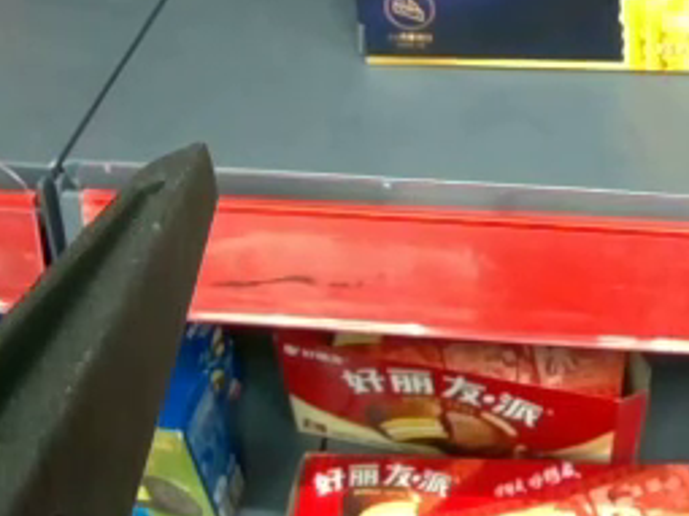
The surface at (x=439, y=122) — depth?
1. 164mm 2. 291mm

2

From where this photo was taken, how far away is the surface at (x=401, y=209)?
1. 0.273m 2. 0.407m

1

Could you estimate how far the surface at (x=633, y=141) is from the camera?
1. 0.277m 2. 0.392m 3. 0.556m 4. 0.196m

1

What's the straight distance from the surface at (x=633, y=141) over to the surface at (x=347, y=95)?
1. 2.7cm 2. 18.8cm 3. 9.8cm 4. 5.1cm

3

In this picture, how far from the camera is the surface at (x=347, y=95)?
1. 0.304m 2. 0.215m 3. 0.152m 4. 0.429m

1

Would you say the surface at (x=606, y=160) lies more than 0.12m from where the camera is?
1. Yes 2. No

1

